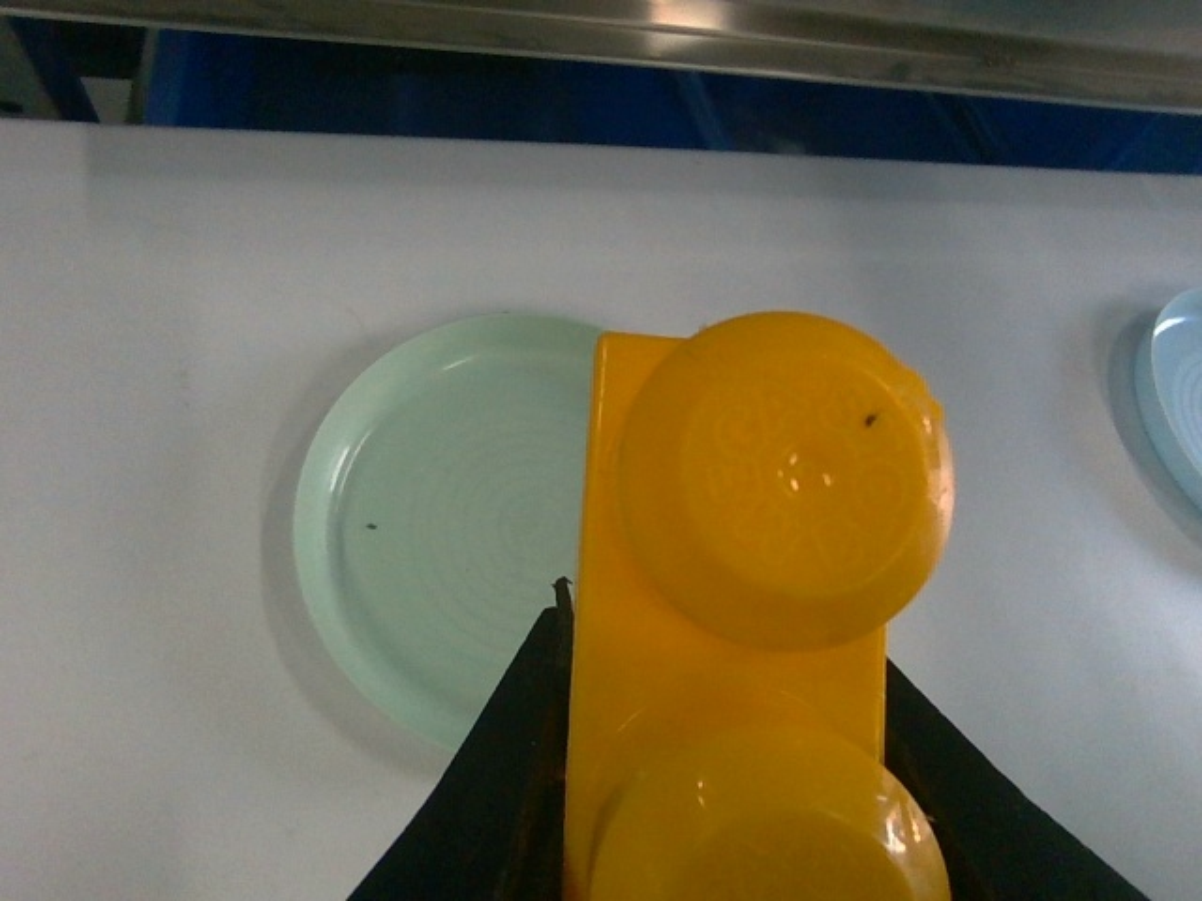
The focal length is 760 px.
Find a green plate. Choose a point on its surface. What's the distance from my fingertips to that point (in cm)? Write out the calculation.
Where the fingertips would meet: pixel (683, 638), depth ≈ 10.0 cm
Green plate: pixel (436, 526), depth ≈ 29.2 cm
Ahead = object depth - fingertip depth = 29.2 - 10.0 = 19.2 cm
Right of the fingertips ≈ -7.8 cm
Down from the fingertips ≈ 0.0 cm
Distance = sqrt(ahead^2 + right^2 + down^2) = sqrt(19.2^2 + (-7.8)^2 + 0.0^2) = 20.7 cm
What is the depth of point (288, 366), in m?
0.306
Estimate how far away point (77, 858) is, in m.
0.230
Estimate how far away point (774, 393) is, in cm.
6.2
